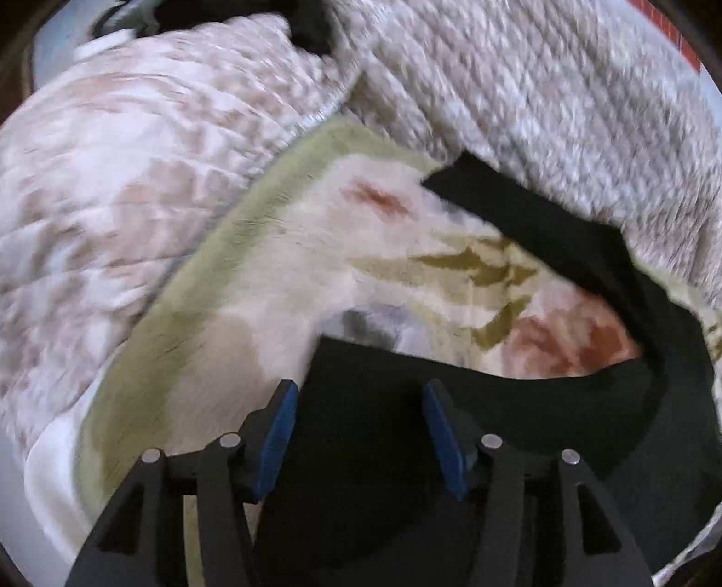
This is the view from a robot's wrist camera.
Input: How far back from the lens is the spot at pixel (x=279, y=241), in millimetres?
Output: 173 mm
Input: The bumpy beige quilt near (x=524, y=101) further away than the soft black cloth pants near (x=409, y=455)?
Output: Yes
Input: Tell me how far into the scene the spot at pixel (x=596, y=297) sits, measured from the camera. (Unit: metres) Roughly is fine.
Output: 0.21 m
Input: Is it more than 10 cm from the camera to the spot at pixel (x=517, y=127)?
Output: Yes
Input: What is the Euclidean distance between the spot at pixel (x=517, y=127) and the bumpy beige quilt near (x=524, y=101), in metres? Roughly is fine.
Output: 0.05 m
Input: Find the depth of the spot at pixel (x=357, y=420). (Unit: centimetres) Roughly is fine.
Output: 11 cm
